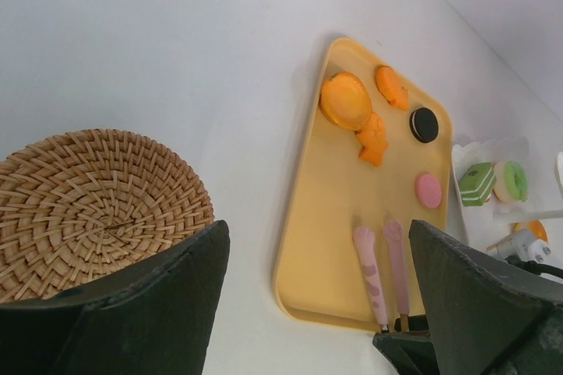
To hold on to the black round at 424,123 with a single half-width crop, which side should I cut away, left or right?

left

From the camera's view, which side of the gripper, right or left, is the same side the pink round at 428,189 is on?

right

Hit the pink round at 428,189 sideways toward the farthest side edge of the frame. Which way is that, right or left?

left

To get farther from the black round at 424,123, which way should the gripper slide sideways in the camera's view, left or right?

left

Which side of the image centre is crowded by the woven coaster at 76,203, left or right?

left

